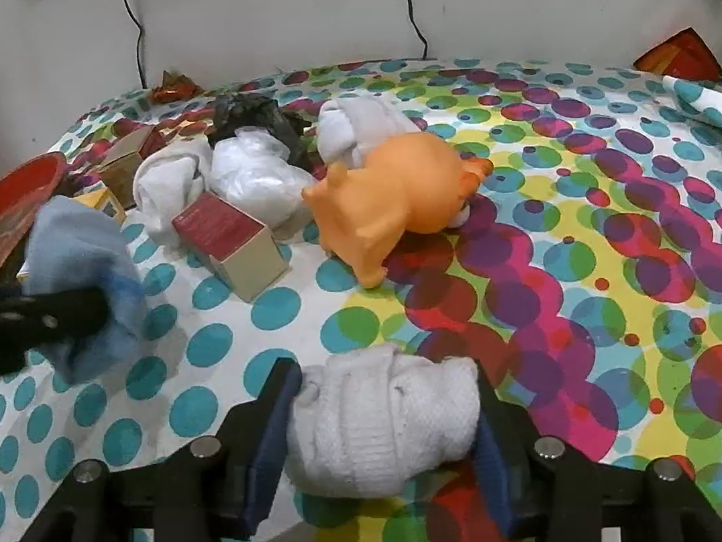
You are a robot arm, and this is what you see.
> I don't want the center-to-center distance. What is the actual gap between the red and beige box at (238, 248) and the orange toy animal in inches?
0.8 inches.
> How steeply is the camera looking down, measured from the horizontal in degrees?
46°.
